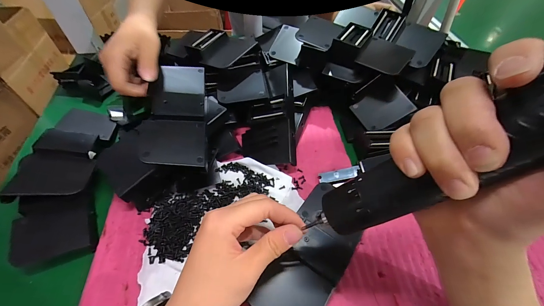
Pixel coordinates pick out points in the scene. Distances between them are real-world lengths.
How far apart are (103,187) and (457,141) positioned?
374 mm

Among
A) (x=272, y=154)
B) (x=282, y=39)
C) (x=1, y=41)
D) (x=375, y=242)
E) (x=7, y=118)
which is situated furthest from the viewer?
(x=7, y=118)

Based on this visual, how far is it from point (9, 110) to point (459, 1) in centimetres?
179.9

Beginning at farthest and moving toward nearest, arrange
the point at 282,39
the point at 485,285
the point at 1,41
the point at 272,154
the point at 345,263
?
the point at 1,41, the point at 282,39, the point at 272,154, the point at 345,263, the point at 485,285

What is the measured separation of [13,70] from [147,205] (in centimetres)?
161.6

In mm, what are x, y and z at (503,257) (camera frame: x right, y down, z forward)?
(134, 61, 143)

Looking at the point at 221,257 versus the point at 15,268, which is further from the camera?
the point at 15,268

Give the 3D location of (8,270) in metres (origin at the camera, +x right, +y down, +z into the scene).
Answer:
(-0.274, 0.122, 0.256)

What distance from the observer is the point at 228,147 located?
14.00 inches

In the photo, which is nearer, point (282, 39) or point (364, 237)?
point (364, 237)

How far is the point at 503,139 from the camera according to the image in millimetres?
108

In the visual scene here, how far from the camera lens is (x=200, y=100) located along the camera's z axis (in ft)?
1.00

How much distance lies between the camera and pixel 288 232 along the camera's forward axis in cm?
20.3

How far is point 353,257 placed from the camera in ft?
0.90

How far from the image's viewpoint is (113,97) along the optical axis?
1.392ft

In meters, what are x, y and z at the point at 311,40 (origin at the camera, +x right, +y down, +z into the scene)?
(0.058, -0.166, 0.361)

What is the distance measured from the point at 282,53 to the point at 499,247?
0.35m

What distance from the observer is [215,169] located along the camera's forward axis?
0.33 metres

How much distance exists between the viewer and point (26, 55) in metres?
1.36

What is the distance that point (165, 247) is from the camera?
0.877 feet

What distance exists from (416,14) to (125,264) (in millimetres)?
723

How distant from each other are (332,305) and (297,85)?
293 millimetres
